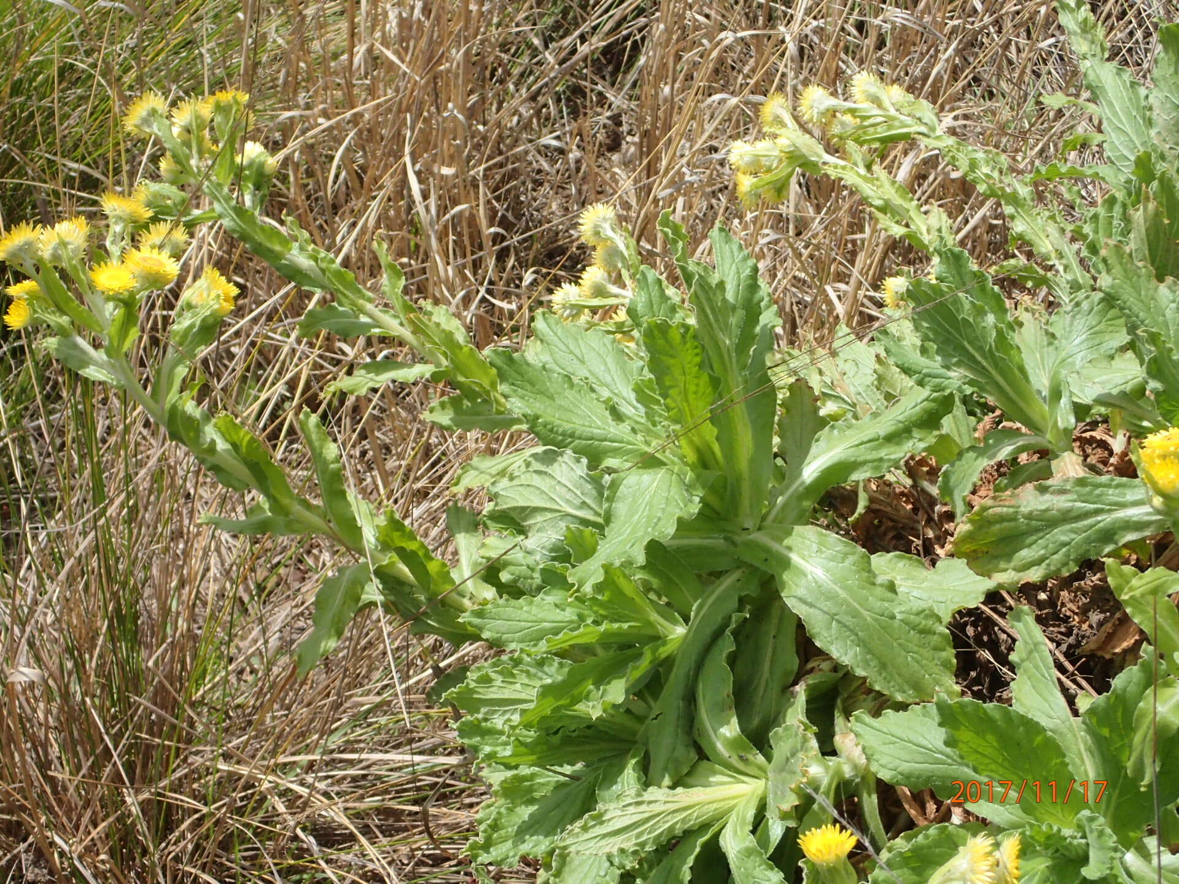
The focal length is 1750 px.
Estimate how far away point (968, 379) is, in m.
1.116
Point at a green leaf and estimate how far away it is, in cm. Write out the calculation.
Position in the image: (856, 611)
Edges: (759, 530), (955, 691)
Apparent size = sqrt((955 - 759)^2 + (691 - 530)^2) = 254 px
Real size: about 15.5 cm
Distance from the camera = focal length * real size / apparent size = 1750 * 15.5 / 254 = 106.8 cm
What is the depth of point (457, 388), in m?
1.318
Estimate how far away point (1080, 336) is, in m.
1.133
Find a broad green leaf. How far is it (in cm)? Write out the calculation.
Position in the image: (686, 674)
Edges: (651, 781), (731, 571)
Apparent size = sqrt((731 - 651)^2 + (781 - 571)^2) = 225 px
Real size: about 14.5 cm
Distance from the camera = focal length * real size / apparent size = 1750 * 14.5 / 225 = 112.8 cm
